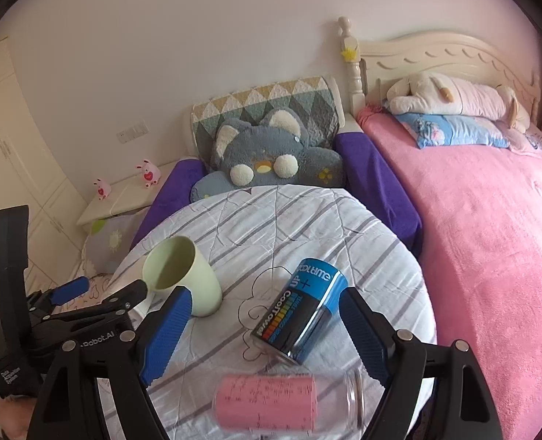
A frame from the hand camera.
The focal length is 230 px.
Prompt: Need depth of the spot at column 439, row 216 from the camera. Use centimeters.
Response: 48.8cm.

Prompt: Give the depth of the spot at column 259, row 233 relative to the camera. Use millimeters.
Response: 378mm.

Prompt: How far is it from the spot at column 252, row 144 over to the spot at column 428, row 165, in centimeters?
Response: 67.0cm.

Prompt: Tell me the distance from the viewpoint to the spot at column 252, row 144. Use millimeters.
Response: 869mm.

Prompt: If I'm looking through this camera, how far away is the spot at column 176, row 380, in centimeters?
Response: 22.1cm.

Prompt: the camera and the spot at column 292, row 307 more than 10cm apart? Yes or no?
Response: Yes.

